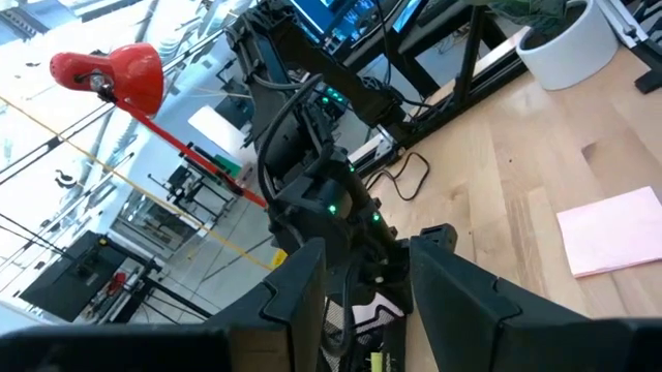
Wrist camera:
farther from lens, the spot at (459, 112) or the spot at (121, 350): spot at (459, 112)
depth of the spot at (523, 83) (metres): 0.553
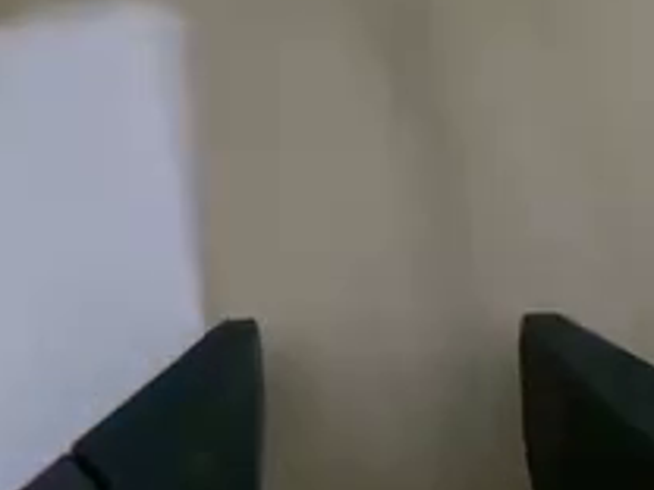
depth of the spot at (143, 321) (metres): 0.106
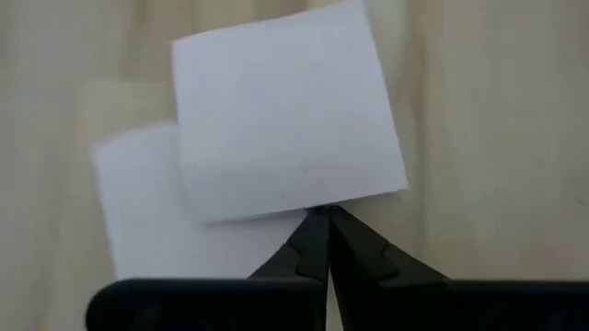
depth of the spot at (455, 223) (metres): 0.100
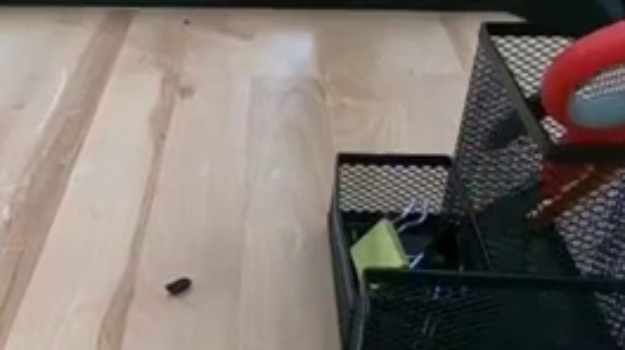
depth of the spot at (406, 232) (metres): 0.333
